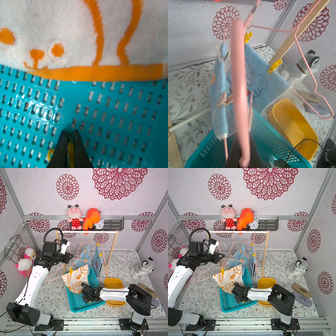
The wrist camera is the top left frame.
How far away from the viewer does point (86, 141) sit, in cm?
10.3 cm
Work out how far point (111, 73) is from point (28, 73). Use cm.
8.3 cm
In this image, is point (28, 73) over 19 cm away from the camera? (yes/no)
no
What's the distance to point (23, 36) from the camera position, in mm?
57 mm
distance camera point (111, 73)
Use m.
0.092 m
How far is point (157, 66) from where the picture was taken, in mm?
94 mm
